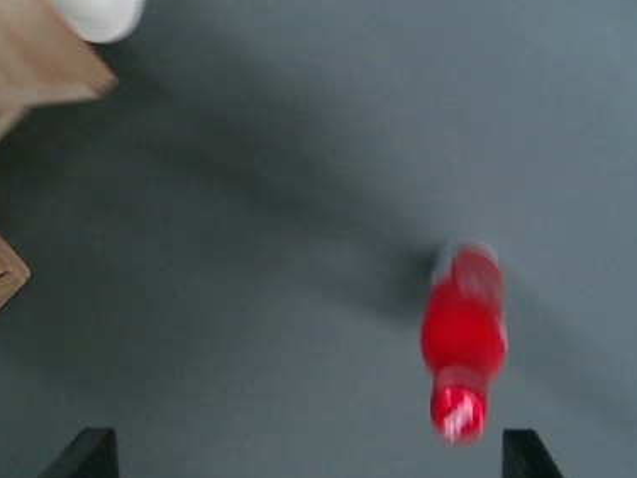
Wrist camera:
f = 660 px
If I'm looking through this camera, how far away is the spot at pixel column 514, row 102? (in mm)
446 mm
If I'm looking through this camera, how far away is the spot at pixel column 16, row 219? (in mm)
572 mm
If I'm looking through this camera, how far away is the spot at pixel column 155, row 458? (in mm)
626 mm
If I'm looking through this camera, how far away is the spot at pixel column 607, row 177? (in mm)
448 mm
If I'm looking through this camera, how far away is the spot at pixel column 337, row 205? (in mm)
501 mm
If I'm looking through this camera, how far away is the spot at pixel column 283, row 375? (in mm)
562 mm
